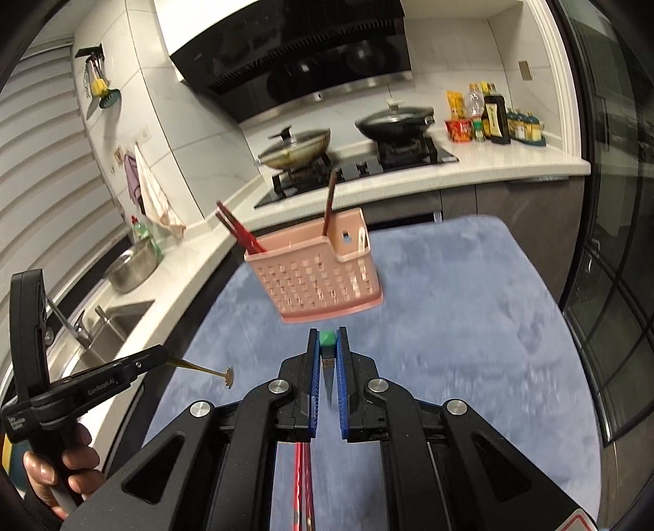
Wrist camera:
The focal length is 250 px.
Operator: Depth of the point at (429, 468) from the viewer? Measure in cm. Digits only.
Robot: 4.3
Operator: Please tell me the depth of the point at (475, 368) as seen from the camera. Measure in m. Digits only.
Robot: 0.263
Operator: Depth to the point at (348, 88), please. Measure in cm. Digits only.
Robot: 92.0
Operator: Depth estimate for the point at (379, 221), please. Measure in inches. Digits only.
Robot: 30.7
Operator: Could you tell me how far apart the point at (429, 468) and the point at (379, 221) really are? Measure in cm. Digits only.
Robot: 77.9
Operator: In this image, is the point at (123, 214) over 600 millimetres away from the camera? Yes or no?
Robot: yes
